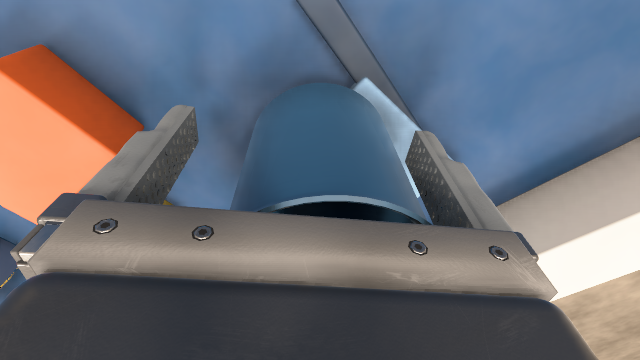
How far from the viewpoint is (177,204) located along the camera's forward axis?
223mm

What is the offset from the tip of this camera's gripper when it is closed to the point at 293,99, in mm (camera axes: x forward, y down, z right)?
(-12, -16, -6)

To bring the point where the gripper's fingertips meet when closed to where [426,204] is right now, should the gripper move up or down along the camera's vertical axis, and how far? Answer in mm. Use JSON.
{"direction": "down", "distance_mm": 34}

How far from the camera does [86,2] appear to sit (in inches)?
5.80

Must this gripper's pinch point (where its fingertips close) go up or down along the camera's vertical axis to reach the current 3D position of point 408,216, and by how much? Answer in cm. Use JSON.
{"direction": "down", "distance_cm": 3.3}

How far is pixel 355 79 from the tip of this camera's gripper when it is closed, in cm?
4.1

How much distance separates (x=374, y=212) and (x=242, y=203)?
0.092 meters

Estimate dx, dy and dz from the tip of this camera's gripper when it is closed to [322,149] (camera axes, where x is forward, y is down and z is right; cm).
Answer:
(-5.4, 1.3, 0.8)

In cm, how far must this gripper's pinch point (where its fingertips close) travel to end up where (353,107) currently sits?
3.1

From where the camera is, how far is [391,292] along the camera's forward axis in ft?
0.209

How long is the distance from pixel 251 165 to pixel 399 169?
0.188 ft

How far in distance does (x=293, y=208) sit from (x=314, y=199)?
112 millimetres

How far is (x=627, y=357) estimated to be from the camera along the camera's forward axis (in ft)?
7.765

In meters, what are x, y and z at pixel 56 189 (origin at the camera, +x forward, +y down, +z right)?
(0.168, 0.005, -0.143)

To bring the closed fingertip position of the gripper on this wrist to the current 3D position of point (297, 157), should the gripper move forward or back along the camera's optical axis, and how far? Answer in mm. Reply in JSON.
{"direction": "back", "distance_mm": 56}

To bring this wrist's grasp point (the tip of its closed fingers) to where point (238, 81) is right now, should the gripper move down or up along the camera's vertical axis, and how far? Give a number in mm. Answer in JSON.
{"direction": "up", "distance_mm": 31}

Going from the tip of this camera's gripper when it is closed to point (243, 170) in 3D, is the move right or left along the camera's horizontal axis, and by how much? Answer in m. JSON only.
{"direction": "left", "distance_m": 0.025}

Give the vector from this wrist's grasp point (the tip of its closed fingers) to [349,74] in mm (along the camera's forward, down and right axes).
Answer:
(6, -34, 23)

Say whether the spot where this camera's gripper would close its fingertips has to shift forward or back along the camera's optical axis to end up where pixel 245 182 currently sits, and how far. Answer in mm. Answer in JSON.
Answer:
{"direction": "back", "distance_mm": 48}

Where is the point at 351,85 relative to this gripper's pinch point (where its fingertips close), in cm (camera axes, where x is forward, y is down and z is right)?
(1.3, -3.0, 2.5)
